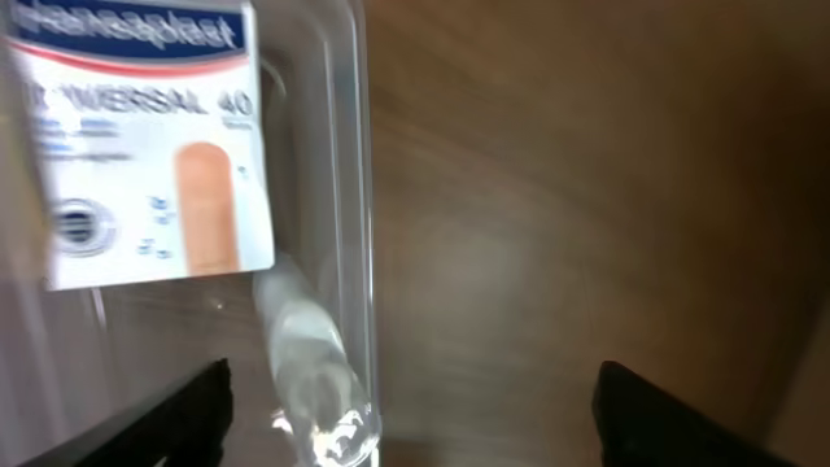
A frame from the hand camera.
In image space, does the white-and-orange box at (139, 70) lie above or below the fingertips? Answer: above
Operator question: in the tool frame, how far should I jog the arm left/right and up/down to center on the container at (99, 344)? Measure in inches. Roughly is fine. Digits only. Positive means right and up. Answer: [-7, -3]
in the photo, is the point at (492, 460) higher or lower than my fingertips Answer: lower
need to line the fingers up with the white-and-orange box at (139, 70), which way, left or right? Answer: left
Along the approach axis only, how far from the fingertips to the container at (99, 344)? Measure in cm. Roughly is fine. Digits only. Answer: 11
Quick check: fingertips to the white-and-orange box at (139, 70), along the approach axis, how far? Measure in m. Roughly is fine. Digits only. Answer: 0.09
